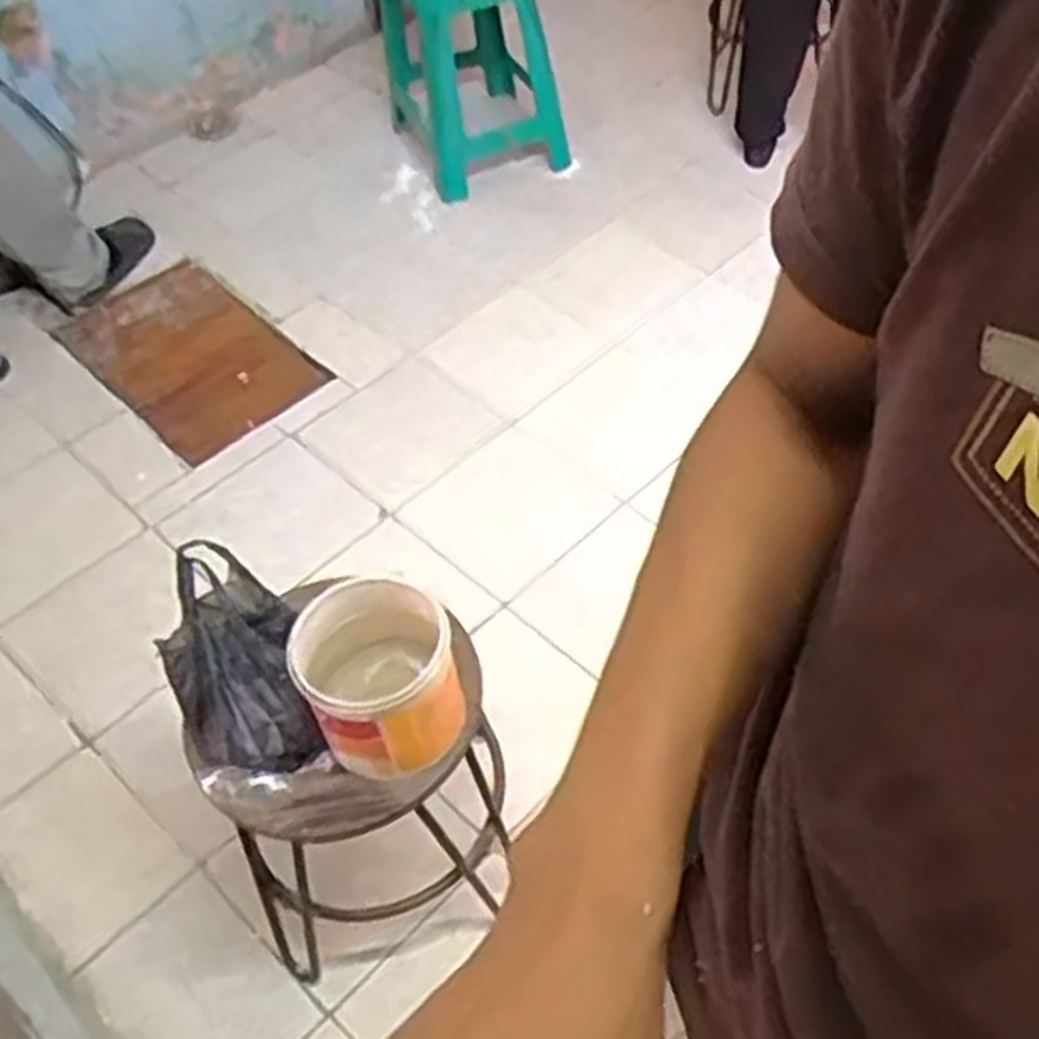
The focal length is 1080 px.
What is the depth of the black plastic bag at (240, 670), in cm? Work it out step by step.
Edge pixels: (207, 541), (258, 771)
Physical size: about 25.2 cm
Size in the image = sqrt((258 - 207)^2 + (771 - 541)^2) = 236 px
Distance = focal length * physical size / size in the image = 1080 * 25.2 / 236 = 115.3 cm
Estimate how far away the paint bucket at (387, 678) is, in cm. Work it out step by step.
Edge pixels: (378, 577), (378, 779)
Physical size: about 21.3 cm
Size in the image = 779 - 577 = 202 px
Distance = focal length * physical size / size in the image = 1080 * 21.3 / 202 = 113.9 cm
